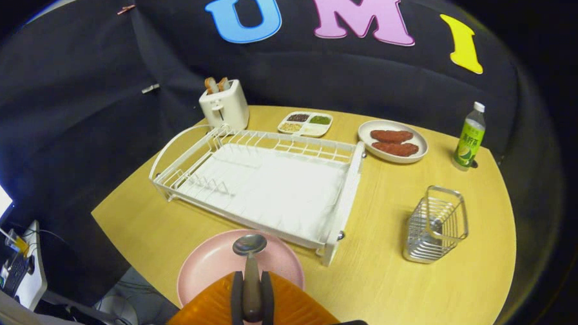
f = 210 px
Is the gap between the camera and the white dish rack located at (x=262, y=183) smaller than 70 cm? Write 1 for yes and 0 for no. 1
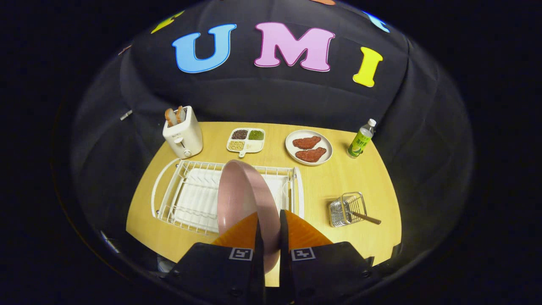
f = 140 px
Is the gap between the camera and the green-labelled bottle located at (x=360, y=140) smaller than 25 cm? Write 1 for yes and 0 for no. 0
